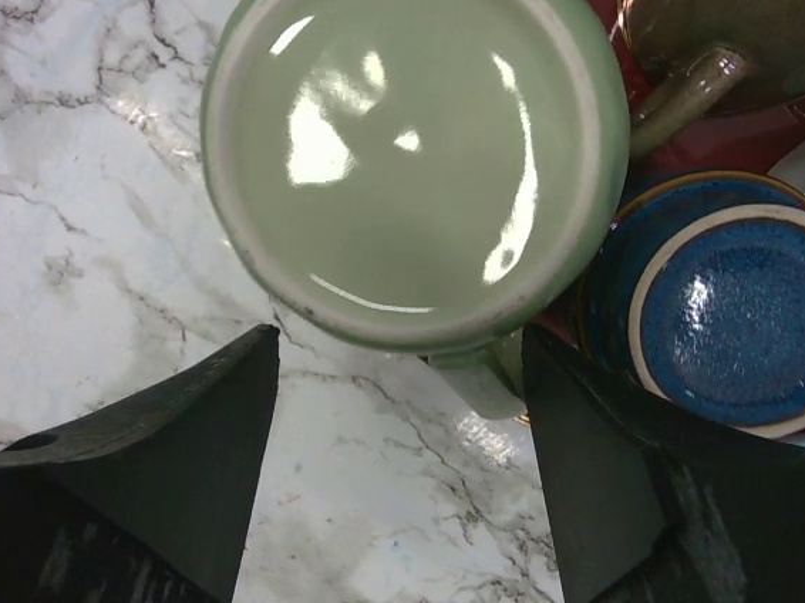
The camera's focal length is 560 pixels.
To make space for a caption beside the pale green mug at [414, 111], away from the handle at [693, 91], should the image be padded on the left or right edge?
left
If the handle at [693, 91] were shoved sideways into the pale green mug at [414, 111], which side of the handle at [693, 91] would take the hit, left or right, as the camera sees it?
left
With one ping from a sonar on the camera, would it pick up the echo off the pale green mug at [414, 111] before the one off the handle at [693, 91]?
yes
